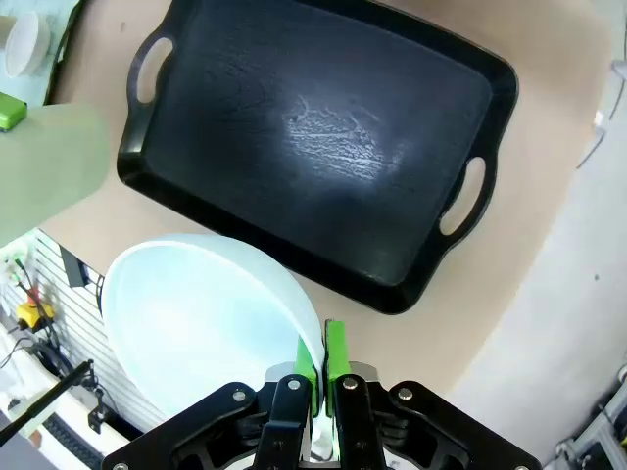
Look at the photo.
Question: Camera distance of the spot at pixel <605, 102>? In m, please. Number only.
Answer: 0.946

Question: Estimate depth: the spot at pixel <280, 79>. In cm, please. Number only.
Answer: 34.8

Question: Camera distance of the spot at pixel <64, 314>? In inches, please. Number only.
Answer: 28.5

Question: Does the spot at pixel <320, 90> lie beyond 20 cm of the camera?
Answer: Yes

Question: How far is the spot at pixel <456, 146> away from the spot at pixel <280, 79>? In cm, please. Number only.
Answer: 19.4

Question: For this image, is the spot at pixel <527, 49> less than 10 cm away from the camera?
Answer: No

